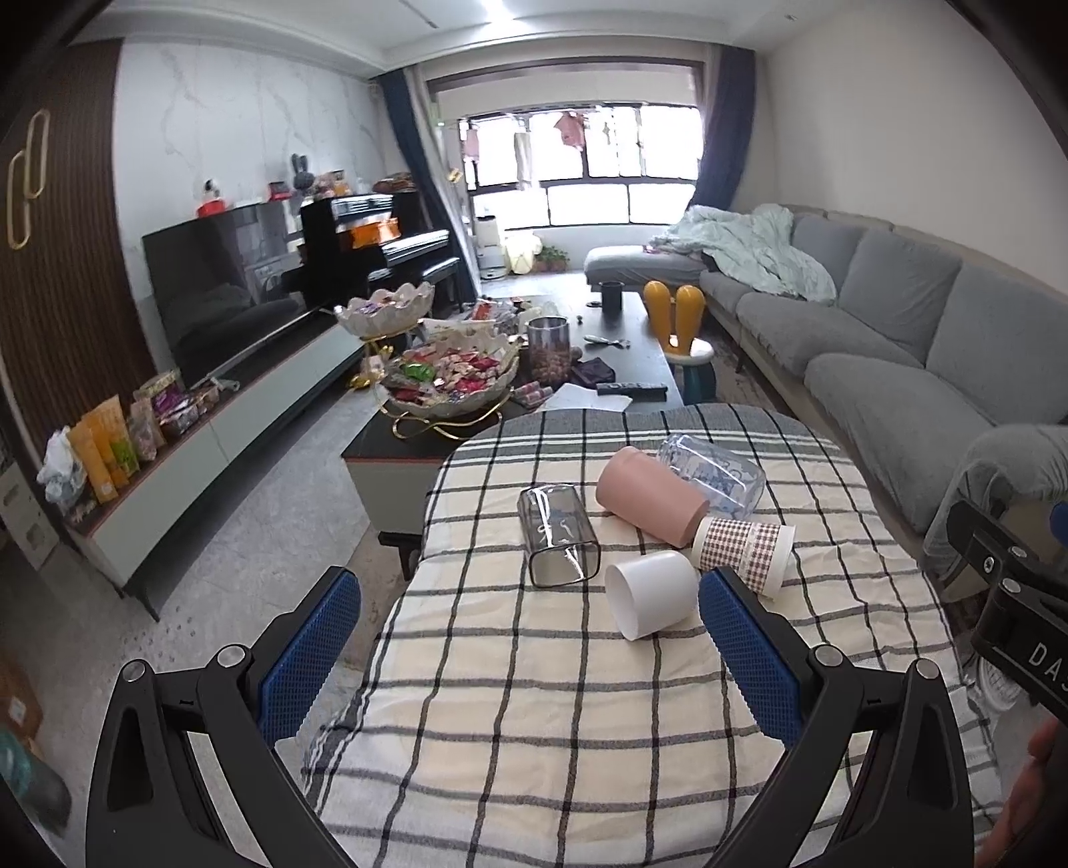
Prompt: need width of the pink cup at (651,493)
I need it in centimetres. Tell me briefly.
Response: Just about 6.9 centimeters.

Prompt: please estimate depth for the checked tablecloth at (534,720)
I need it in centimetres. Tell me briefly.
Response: Maybe 27.2 centimeters.

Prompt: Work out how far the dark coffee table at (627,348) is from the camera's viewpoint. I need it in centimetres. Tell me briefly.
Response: The depth is 111.9 centimeters.

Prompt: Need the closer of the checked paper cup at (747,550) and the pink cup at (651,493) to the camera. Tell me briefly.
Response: The checked paper cup sits closer.

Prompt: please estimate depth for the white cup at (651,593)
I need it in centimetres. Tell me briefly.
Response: About 29.7 centimeters.

